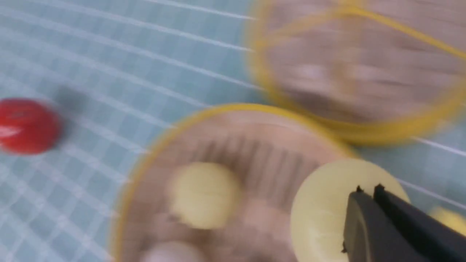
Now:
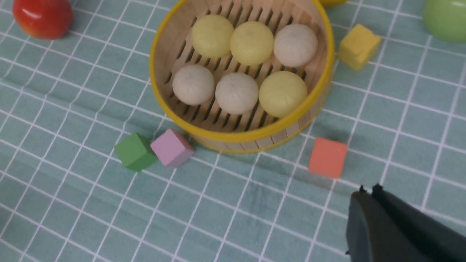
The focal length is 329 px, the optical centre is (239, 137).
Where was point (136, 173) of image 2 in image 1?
out of view
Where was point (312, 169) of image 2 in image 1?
out of view
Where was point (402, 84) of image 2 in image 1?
out of view
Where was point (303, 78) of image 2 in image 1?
out of view
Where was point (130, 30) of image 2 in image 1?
[120, 150]
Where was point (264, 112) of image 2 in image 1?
out of view
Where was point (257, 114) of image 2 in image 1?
out of view
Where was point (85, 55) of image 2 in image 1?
[68, 177]
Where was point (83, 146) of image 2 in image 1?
out of view
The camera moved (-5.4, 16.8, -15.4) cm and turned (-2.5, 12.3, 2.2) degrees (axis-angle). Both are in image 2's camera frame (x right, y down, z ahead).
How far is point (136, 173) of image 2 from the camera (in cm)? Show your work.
Same point in image 1: out of view, so can't triangulate
Depth by eye ≈ 43.6 cm
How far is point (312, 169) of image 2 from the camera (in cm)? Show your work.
Same point in image 1: out of view, so can't triangulate
Depth by eye ≈ 36.6 cm
